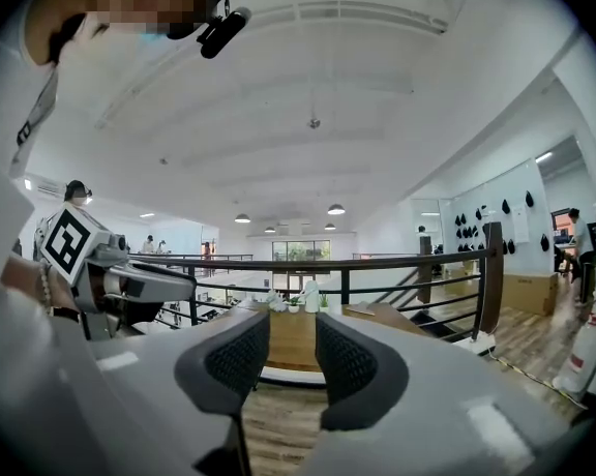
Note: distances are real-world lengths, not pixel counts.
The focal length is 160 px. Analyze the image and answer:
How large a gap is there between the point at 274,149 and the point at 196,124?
1.816 m

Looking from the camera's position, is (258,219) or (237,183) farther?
(258,219)

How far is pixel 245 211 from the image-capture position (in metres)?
6.229

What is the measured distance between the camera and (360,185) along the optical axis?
5071mm

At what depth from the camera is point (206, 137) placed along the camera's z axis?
2752 mm

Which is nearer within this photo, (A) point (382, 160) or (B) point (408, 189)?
(B) point (408, 189)

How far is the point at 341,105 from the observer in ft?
7.347

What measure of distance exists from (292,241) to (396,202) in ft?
16.065

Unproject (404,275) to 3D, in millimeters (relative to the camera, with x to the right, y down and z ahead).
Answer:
(1825, 646, 2404)

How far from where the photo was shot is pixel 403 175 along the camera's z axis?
263.3cm

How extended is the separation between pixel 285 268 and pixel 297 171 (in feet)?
12.616

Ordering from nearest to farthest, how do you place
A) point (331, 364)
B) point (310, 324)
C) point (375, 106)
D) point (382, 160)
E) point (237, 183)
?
1. point (331, 364)
2. point (310, 324)
3. point (375, 106)
4. point (382, 160)
5. point (237, 183)

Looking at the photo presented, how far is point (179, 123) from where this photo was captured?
220.3cm

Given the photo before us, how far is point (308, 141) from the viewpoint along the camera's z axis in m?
3.224

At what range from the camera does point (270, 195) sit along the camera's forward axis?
545.6cm

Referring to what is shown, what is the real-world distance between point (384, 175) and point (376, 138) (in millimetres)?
902

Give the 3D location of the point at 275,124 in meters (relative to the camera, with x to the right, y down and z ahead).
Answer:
(-0.418, -2.231, 2.687)

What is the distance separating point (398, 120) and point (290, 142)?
2297 mm

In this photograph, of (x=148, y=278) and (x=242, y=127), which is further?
(x=242, y=127)

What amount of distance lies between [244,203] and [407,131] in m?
5.474

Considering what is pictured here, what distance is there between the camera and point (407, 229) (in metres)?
3.302

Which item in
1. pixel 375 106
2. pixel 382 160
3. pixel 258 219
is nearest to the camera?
pixel 375 106

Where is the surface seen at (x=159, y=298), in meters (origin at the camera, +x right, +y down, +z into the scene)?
(-0.157, 0.070, 0.137)
